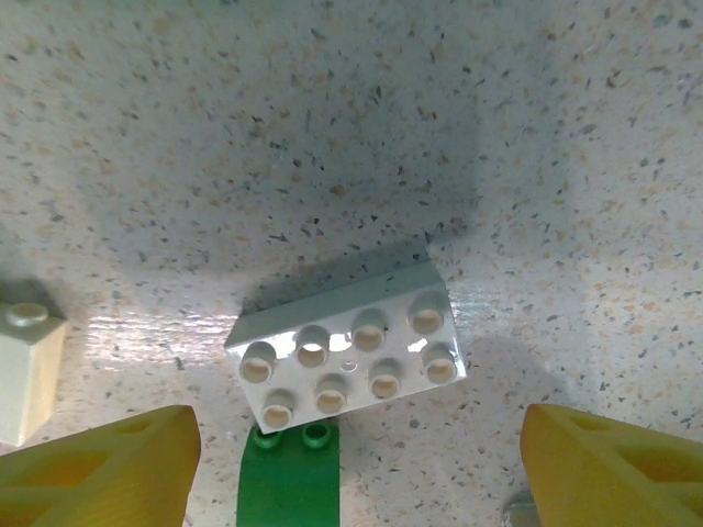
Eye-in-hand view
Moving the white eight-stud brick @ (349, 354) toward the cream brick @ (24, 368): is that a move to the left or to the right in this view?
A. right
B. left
B

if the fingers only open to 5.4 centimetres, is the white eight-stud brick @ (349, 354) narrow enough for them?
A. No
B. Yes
B

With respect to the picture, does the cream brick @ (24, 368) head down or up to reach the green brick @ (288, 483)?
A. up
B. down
B

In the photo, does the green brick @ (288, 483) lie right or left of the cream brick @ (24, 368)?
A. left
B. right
B

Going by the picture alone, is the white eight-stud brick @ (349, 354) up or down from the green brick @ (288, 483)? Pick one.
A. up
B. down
A

